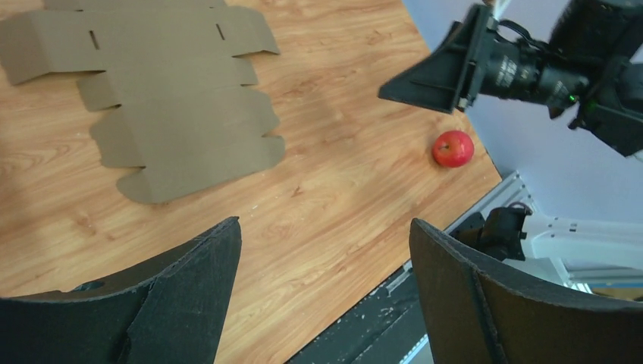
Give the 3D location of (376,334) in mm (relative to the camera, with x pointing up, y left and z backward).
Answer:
(-239, -79, -524)

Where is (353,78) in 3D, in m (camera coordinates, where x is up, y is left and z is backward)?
(0.215, -0.053, -0.659)

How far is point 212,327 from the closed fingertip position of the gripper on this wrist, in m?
0.062

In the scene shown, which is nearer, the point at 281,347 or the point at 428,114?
the point at 281,347

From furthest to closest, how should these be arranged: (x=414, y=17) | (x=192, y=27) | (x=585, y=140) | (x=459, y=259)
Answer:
(x=414, y=17)
(x=585, y=140)
(x=192, y=27)
(x=459, y=259)

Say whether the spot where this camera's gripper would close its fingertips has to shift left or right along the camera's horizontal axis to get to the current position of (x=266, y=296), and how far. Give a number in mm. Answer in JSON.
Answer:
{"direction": "left", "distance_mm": 85}

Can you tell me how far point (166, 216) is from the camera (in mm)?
434

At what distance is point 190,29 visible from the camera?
52.0 centimetres

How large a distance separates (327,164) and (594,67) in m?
0.375

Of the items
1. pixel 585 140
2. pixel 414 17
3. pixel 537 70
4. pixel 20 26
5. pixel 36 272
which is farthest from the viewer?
pixel 414 17

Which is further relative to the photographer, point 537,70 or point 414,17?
point 414,17

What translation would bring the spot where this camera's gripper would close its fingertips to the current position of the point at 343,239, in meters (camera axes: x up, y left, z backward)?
(-0.073, -0.028, -0.398)

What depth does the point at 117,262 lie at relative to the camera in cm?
39.5

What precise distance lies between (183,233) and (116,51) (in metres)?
0.270

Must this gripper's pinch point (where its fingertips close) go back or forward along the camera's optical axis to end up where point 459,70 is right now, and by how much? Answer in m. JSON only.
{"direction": "forward", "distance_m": 0.172}

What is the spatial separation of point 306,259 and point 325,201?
10.3 centimetres

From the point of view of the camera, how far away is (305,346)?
0.471 meters

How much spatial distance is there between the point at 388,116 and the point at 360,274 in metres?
0.325

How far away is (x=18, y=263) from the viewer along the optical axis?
0.353 m

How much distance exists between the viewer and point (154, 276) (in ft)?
0.261

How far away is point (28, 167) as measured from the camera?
37.9 cm

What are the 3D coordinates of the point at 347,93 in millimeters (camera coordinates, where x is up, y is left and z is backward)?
(179, -40, -641)

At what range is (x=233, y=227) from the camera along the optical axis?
0.443 ft

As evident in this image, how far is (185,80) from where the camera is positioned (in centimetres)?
49.4

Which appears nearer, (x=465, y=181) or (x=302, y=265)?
(x=302, y=265)

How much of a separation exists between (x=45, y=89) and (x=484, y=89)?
529 millimetres

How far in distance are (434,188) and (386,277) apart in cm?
22.7
